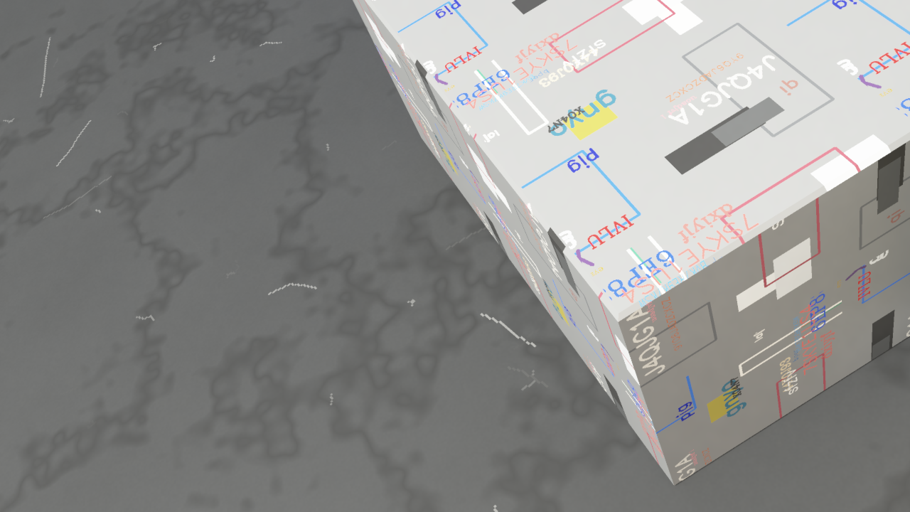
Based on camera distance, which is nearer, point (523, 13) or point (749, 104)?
point (749, 104)

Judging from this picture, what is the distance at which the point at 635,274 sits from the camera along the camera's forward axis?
0.157m

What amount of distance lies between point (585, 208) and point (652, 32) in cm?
4.2

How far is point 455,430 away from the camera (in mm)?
228

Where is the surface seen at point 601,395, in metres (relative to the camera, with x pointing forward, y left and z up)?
(0.221, -0.033, -0.031)

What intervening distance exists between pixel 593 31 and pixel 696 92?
0.090ft

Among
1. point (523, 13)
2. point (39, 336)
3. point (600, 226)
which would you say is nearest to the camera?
point (600, 226)

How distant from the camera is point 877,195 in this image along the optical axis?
16.4 cm

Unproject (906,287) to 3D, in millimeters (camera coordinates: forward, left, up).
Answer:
(191, -87, -6)

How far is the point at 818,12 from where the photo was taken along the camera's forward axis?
0.582ft

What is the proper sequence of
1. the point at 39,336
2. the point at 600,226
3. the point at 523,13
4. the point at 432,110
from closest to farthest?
1. the point at 600,226
2. the point at 523,13
3. the point at 432,110
4. the point at 39,336

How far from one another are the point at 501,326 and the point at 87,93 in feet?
0.644

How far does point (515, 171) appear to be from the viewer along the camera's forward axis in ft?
0.583

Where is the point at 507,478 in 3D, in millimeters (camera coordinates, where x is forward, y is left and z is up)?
(217, -11, -49)

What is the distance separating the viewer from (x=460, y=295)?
250mm

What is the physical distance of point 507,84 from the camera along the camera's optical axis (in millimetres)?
192

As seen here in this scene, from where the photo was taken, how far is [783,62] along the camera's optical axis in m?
0.173

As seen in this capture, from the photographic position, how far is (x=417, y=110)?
0.252 metres

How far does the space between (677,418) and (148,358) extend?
0.152 m

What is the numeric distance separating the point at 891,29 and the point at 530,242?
0.075 meters

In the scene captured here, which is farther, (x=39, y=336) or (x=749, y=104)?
(x=39, y=336)
